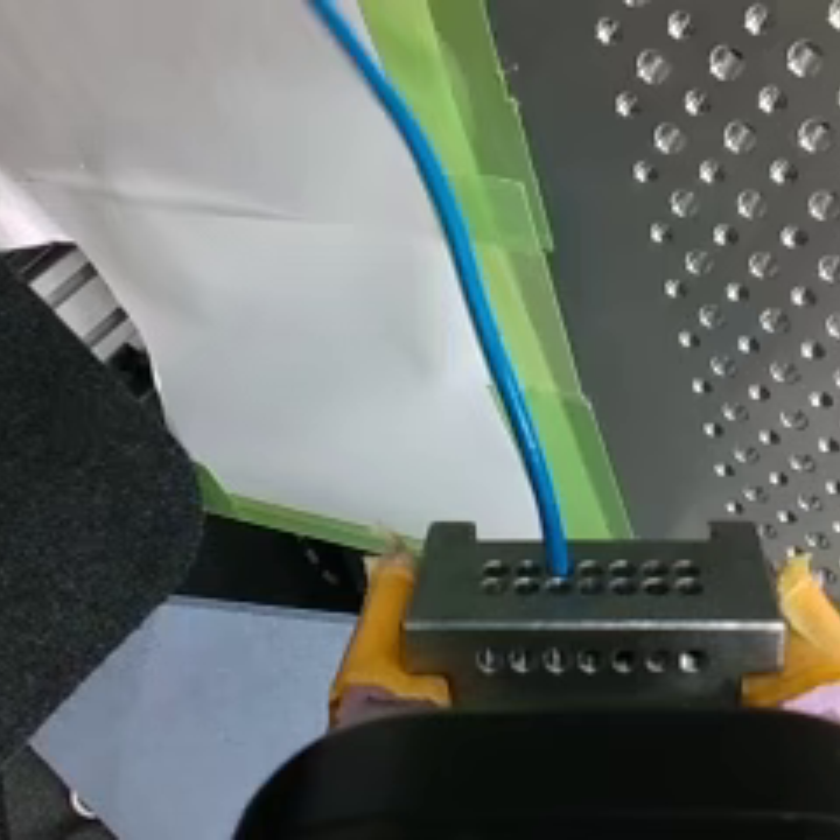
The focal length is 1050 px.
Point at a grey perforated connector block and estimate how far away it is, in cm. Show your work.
Location: (645, 631)
Edges: (407, 617), (778, 613)
Apparent size = √((778 − 407)² + (617 − 613)²) = 371 px
True size ≈ 4.3 cm
Depth = focal length × true size / apparent size = 1050 × 4.3 / 371 = 12.2 cm
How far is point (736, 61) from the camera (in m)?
0.255
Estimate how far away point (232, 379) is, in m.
0.518
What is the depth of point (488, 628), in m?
0.121
